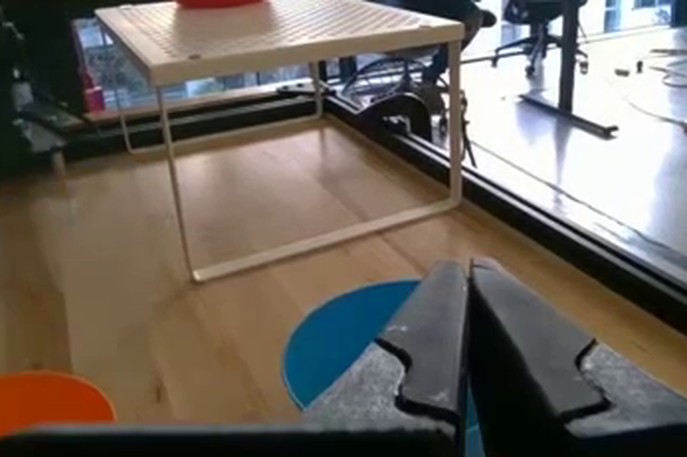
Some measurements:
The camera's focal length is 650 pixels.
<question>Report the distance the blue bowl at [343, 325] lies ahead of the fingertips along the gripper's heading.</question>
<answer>19.1 cm</answer>
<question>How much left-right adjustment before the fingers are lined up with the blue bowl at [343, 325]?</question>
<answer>Left: 4.5 cm</answer>
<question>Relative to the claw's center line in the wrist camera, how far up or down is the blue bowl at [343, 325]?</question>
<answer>Down: 13.1 cm</answer>
